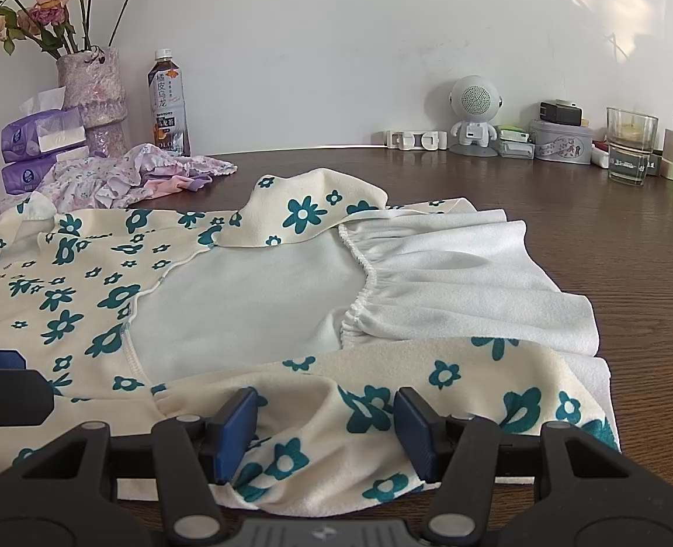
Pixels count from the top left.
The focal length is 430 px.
**Question:** What's the z-distance of the spot at pixel column 161, row 371 from the camera? Say it as you would aloud.
**Answer:** one hundred ninety-five millimetres

**Question:** Which is closer: the spot at pixel column 384, row 484, the spot at pixel column 188, row 146?
**Answer:** the spot at pixel column 384, row 484

**Question:** If I'm looking through this camera, how far away is the spot at pixel column 486, row 279? Say it as you would aloud.
**Answer:** two hundred forty-two millimetres

**Question:** Now find how far the spot at pixel column 188, row 146 is from the spot at pixel column 350, row 376. Say it as you would aloud.
**Answer:** six hundred eighty-nine millimetres

**Question:** Find the real distance, not the image one, between the spot at pixel column 410, row 483 and the spot at pixel column 161, row 371. Say it as you would aloud.
**Answer:** one hundred thirty millimetres

**Question:** Is the spot at pixel column 350, row 376 at a shallower depth than the spot at pixel column 410, row 483?
**Answer:** no

